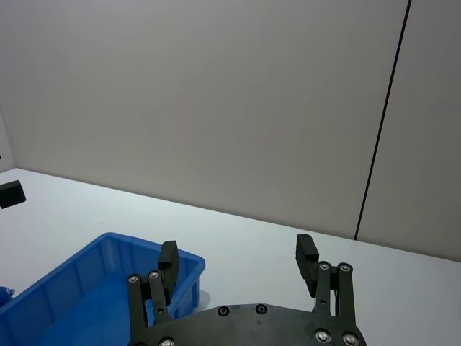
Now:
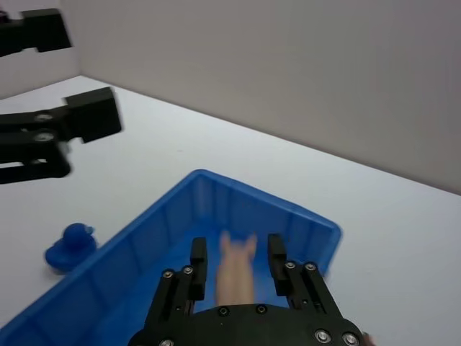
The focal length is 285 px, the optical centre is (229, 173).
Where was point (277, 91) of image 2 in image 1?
[179, 169]
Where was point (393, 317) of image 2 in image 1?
hidden
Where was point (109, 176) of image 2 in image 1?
[34, 250]
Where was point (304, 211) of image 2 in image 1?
[181, 252]
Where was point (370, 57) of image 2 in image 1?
[235, 141]
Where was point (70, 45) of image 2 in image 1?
[0, 158]
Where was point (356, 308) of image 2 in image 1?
hidden
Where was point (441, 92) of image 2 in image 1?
[282, 161]
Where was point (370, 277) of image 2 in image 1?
[240, 299]
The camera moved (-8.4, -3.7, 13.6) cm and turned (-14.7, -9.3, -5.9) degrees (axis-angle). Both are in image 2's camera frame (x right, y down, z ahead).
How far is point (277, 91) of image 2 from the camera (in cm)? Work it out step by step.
Same point in image 1: (179, 169)
Lens distortion: small
With the camera's turn undone = (179, 169) rotated by (14.7, 9.3, 5.9) degrees = (229, 92)
Disparity in x = 229 − 277 = -48 px
Pixels from centre = 229 − 229 = 0 px
Depth = (focal length × move right − pixels from centre × move ahead) / disparity = (285 × (-8.4) − 0 × 13.6) / (-48) = (-2394 − 0) / (-48) = -2394 / (-48) = 49.9 cm
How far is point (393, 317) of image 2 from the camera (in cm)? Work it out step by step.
Same point in image 1: hidden, so can't triangulate
Estimated depth ≈ 28.3 cm
